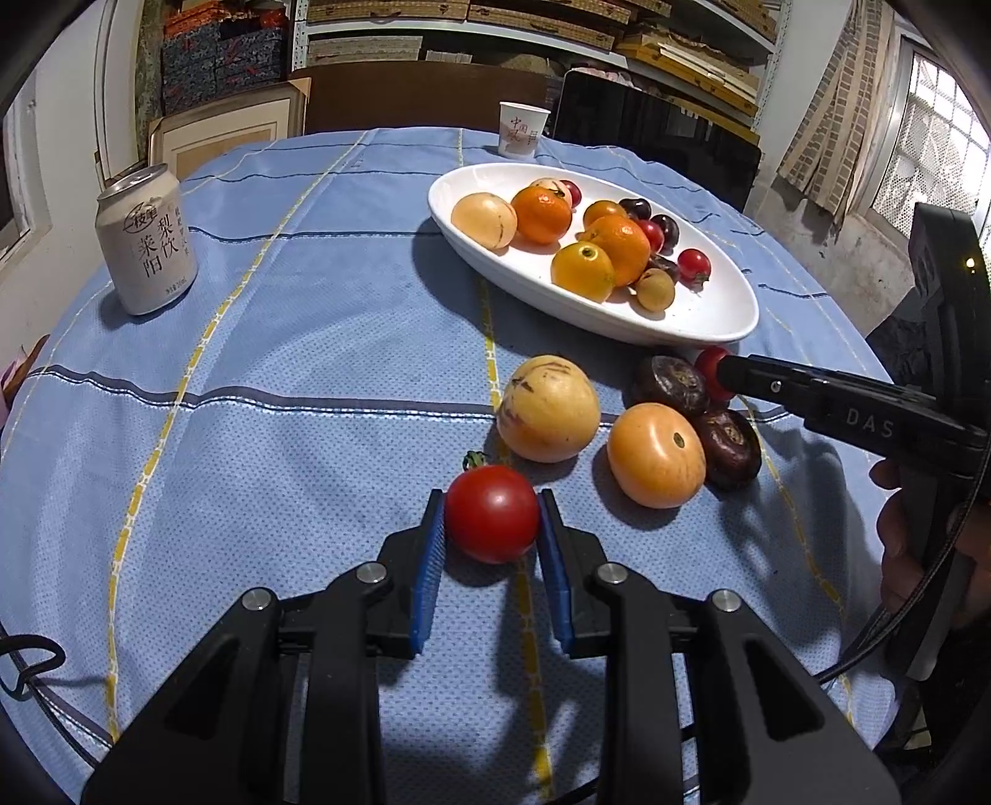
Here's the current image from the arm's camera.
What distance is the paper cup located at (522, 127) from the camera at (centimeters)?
42.2cm

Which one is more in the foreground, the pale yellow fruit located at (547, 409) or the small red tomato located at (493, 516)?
the small red tomato

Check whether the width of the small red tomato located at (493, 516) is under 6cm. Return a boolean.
true

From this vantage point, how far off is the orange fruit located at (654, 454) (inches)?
5.1in

